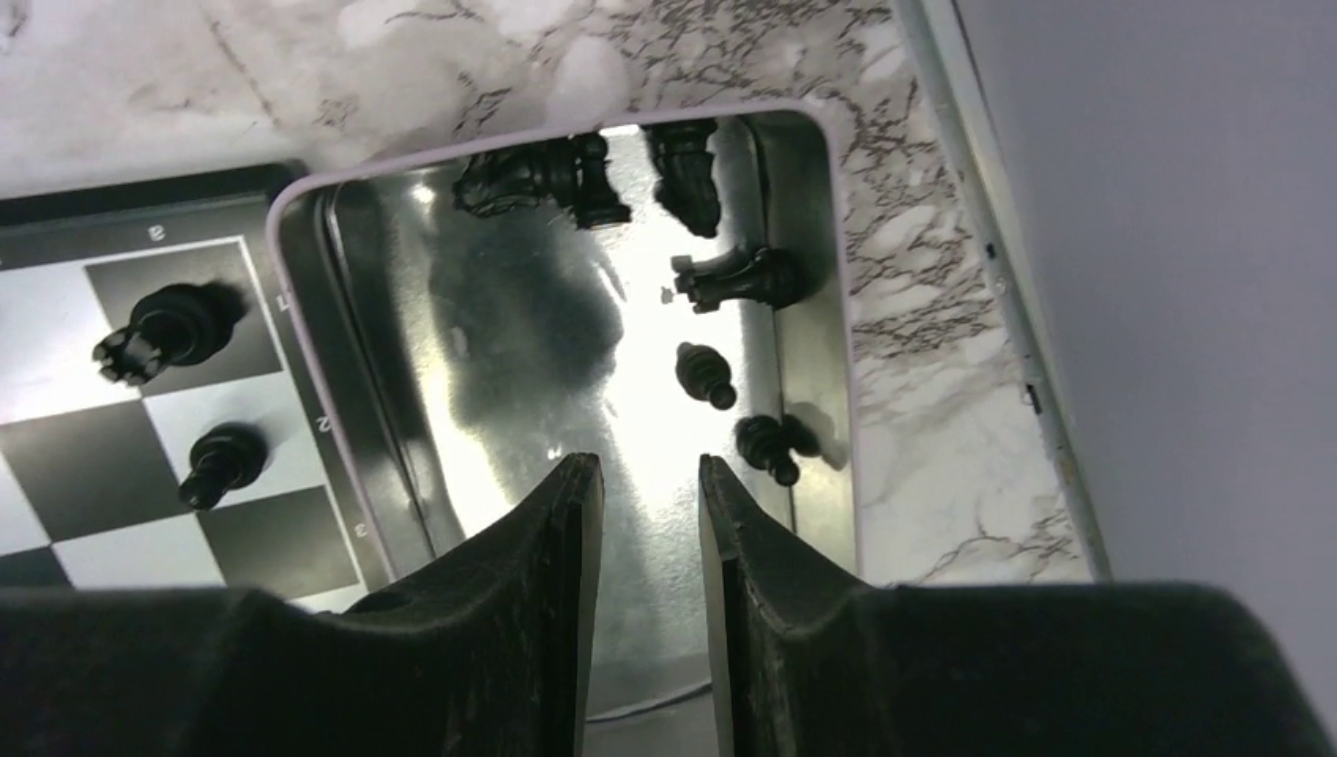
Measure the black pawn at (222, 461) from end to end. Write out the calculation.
True size: about 2.2 cm
Opposite edges: (179, 489), (262, 437)
Size in the image = sqrt((262 - 179)^2 + (489 - 437)^2) = 98 px
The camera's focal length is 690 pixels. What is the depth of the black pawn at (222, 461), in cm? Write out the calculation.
Distance = focal length * true size / size in the image = 690 * 2.2 / 98 = 15.5 cm
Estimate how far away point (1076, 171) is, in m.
0.232
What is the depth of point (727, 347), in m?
0.207
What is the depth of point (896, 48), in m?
0.191
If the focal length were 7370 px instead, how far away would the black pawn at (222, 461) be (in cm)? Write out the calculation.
Distance = focal length * true size / size in the image = 7370 * 2.2 / 98 = 165.4 cm
